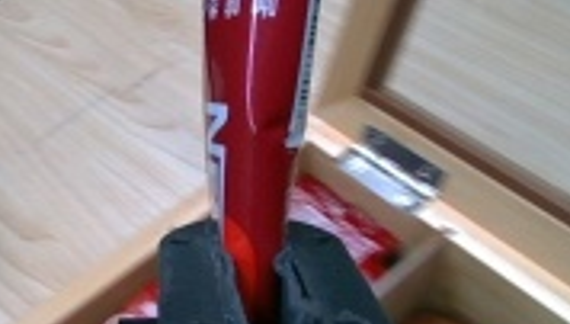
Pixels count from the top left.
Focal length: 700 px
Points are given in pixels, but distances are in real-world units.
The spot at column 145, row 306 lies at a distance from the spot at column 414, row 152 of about 0.116 metres.
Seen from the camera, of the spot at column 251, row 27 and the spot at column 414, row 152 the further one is the spot at column 414, row 152.
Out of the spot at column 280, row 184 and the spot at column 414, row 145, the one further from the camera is the spot at column 414, row 145.
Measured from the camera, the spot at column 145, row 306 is 0.250 metres away.
